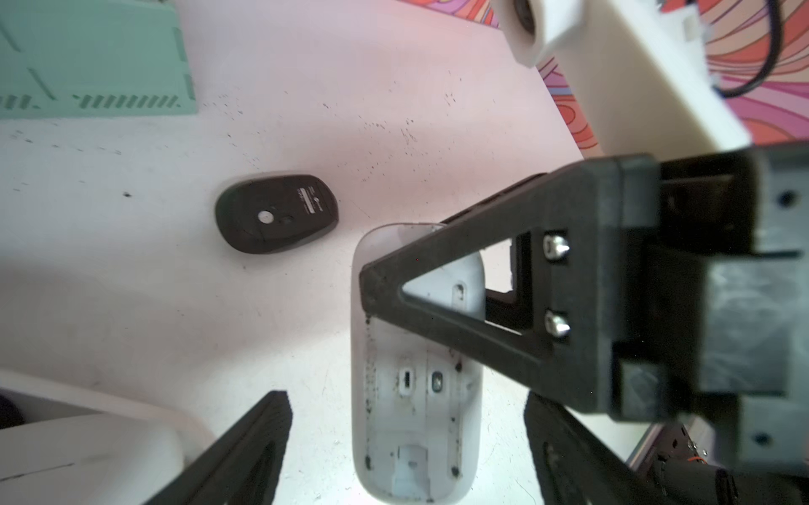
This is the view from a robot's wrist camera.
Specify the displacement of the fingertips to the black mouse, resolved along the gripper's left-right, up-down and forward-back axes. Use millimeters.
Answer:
Left 104 mm, up 10 mm and forward 150 mm.
